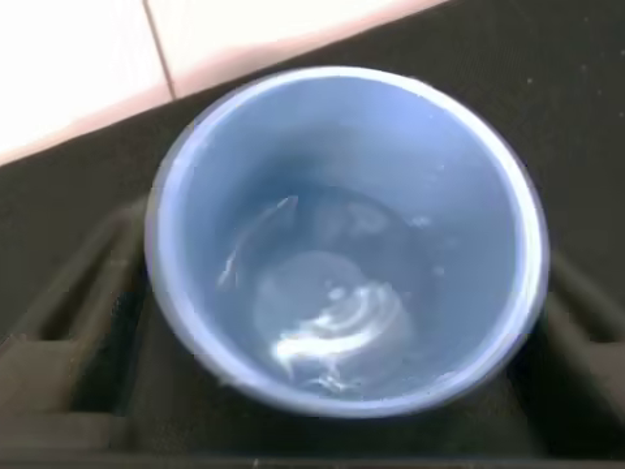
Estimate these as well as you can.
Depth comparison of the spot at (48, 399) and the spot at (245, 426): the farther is the spot at (245, 426).
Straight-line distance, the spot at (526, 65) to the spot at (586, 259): 4.4 inches.
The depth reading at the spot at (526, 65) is 9.6 inches.
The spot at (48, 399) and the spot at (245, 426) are 4.3 inches apart.
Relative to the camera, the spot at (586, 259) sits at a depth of 7.9 inches.
